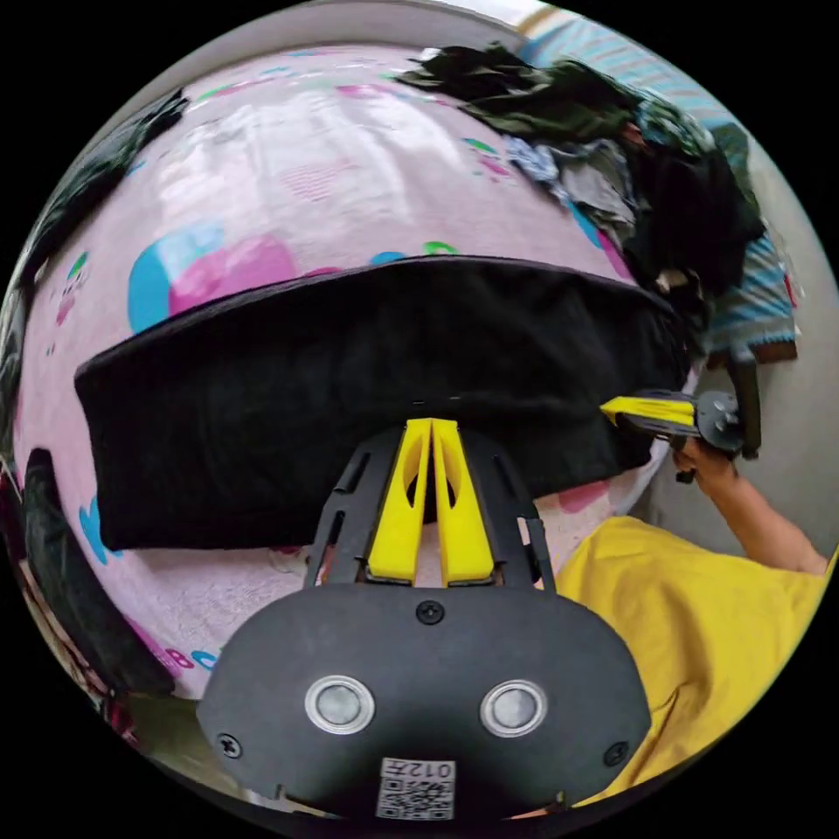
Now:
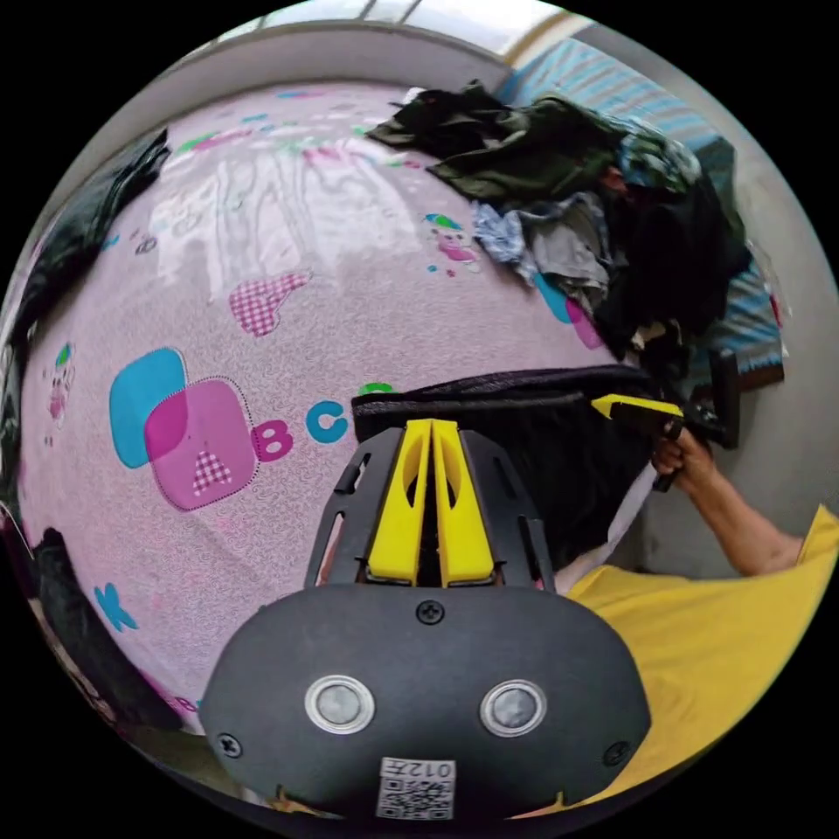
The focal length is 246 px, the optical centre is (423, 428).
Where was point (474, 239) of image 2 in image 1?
[509, 161]
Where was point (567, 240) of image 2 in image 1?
[594, 178]
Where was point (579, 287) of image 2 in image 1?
[608, 220]
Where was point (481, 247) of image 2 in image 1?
[517, 168]
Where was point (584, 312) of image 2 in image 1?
[613, 244]
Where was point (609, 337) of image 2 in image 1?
[637, 272]
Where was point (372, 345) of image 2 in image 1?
[430, 217]
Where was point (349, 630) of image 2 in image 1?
on the gripper
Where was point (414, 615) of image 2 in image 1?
on the gripper
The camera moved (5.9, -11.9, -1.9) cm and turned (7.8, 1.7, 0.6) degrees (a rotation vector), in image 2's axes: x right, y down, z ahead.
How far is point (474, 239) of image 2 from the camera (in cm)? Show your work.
Match in image 1: (509, 161)
Lens distortion: too large to triangulate
Depth ≈ 38.4 cm
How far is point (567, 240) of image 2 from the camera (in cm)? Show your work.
Match in image 1: (594, 178)
Lens distortion: too large to triangulate
Depth ≈ 41.2 cm
